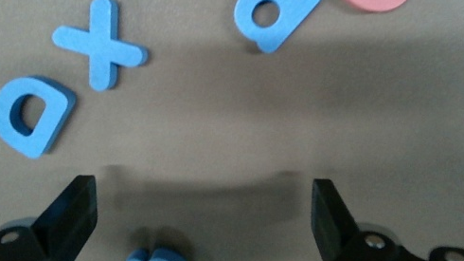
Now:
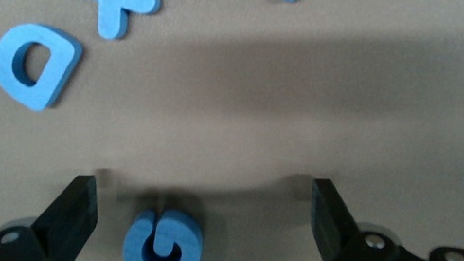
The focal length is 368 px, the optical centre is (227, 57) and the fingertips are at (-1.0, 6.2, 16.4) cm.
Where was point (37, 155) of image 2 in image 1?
[34, 198]
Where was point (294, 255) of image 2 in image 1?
out of view
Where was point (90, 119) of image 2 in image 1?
[84, 163]
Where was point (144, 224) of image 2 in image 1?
out of view
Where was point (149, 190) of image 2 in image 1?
[140, 230]
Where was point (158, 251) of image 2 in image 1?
out of view
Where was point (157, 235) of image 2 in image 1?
out of view
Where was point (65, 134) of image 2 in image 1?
[60, 178]
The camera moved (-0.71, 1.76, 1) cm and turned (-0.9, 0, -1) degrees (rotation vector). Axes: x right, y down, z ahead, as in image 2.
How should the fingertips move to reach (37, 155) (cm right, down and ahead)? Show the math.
In image 1: (34, 198)
Lens distortion: small
With the camera's turn undone = (34, 198) rotated by (0.9, 0, 1) degrees = (33, 188)
Disparity in y = 188 - 155 = 33 px
Pixels from centre = 188 - 57 = 131 px
Depth = (focal length * move down - pixels from centre * move ahead) / disparity = (368 * 1.76 - 131 * 1) / 33 = (647.68 - 131) / 33 = 516.68 / 33 = 15.7 cm
Right of the camera = (x - centre x) * depth / focal length = (37 - 227) * 15.7 / 368 = -8.1 cm
Down from the camera = (y - centre y) * depth / focal length = (155 - 57) * 15.7 / 368 = 4.2 cm
Offset = (right, down, depth) - fingertips = (-8.1, 4.2, 15.7) - (-1.0, 6.2, 16.4) = (-7.1, -2.0, -0.7) cm
Would the fingertips close on that exact spot? no
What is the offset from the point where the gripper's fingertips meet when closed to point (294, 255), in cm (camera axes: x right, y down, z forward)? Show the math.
In image 1: out of view, so can't triangulate
Estimated depth ~ 15.1 cm
Right of the camera = (x - centre x) * depth / focal length = (294 - 227) * 15.1 / 368 = 2.7 cm
Down from the camera = (y - centre y) * depth / focal length = (255 - 57) * 15.1 / 368 = 8.1 cm
Offset = (right, down, depth) - fingertips = (2.7, 8.1, 15.1) - (-1.0, 6.2, 16.4) = (3.7, 1.9, -1.3) cm
Would the fingertips close on that exact spot? no
